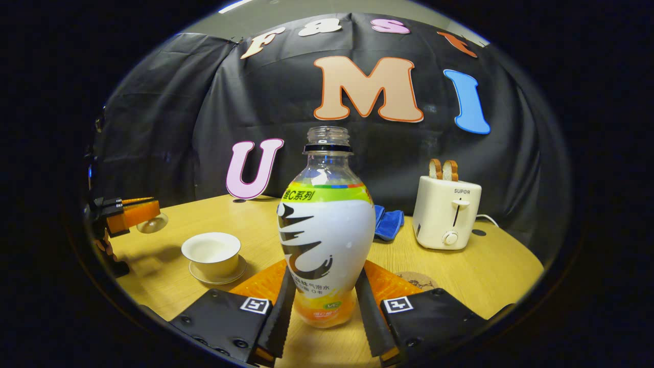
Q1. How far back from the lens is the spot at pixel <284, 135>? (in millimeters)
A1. 641mm.

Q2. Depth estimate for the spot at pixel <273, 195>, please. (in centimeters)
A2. 74.4cm.

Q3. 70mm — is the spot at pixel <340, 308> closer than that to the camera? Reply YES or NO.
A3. NO.

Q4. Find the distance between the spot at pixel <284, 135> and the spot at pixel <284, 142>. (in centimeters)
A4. 3.5cm.

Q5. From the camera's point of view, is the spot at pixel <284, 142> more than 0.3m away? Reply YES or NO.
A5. YES.

